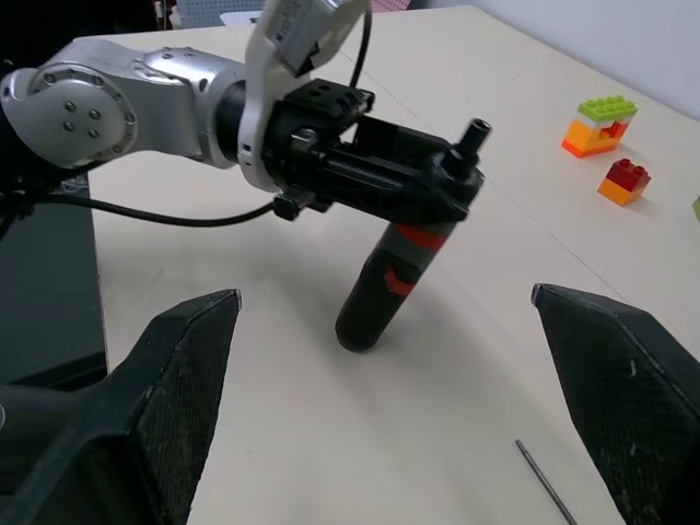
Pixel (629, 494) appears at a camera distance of 0.07 metres.
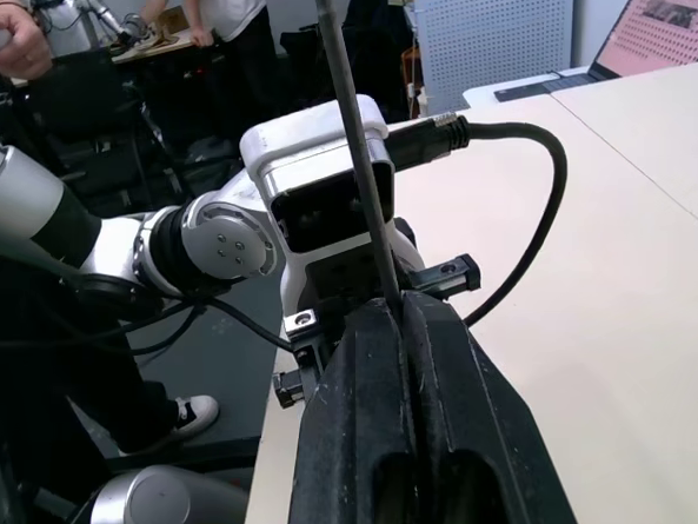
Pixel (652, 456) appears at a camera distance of 0.26 metres.
